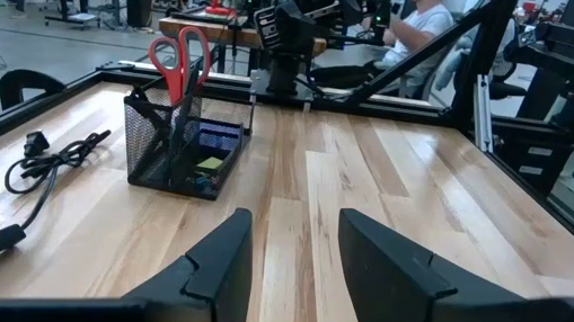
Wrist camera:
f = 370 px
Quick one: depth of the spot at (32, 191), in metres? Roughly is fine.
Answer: I'd say 0.36 m.
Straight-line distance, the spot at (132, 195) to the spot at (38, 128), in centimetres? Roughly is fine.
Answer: I get 22 cm.
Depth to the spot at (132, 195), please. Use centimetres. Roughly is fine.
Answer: Roughly 39 cm from the viewpoint.
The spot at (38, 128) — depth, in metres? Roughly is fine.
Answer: The spot at (38, 128) sits about 0.49 m away.
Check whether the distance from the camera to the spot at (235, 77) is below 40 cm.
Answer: No.
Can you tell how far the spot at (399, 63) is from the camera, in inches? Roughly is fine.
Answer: Close to 27 in.
